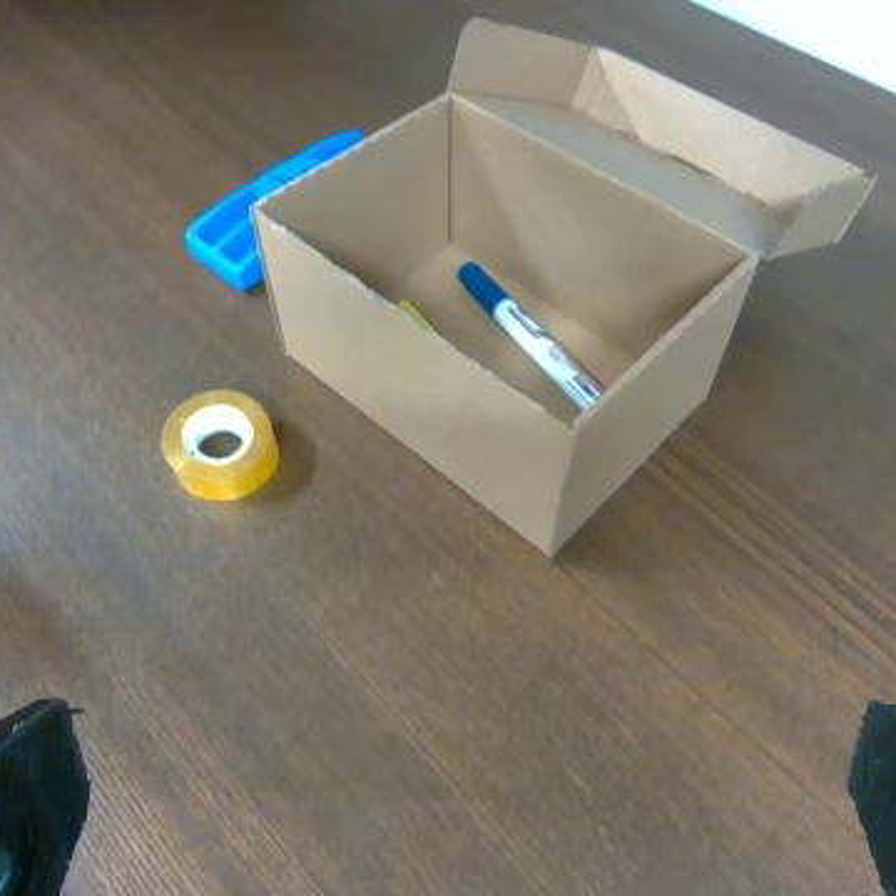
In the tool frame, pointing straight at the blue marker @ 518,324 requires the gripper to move down.
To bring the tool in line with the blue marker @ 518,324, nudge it right.
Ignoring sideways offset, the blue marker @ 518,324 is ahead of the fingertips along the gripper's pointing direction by 37.0 centimeters.
